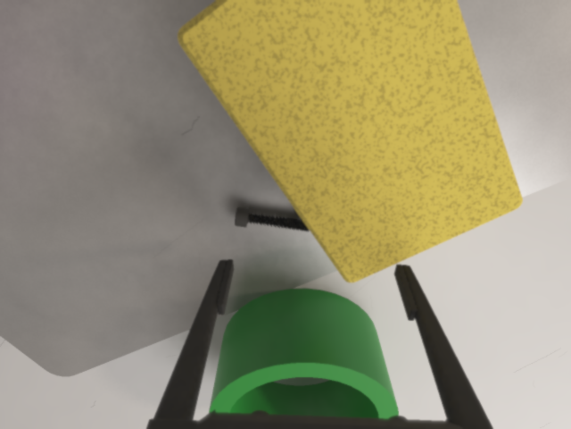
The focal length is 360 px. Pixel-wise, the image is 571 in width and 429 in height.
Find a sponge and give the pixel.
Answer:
[361,119]

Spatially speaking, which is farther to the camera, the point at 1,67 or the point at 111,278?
the point at 111,278

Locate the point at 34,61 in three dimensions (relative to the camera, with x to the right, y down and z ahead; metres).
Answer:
(-0.098, -0.060, 0.141)

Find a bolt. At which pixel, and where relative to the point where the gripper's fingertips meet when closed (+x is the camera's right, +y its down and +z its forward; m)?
(278, 222), offset (-0.016, -0.020, 0.006)

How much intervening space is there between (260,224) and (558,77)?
0.458 ft

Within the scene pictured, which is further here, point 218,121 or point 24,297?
point 24,297

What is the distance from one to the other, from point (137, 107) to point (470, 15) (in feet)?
0.440

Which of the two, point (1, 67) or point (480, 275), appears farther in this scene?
point (480, 275)

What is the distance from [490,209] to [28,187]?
19.9 cm

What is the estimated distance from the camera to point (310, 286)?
0.199 m

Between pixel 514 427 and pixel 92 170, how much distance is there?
12.97 inches

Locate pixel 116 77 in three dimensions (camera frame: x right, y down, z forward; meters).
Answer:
(-0.068, -0.055, 0.144)

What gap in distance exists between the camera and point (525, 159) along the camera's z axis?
161mm

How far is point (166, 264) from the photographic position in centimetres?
19.1

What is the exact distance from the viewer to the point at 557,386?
0.243m

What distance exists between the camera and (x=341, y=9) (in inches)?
3.98

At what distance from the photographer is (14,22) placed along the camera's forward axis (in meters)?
0.135

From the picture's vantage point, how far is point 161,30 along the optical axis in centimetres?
13.6

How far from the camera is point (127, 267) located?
192mm
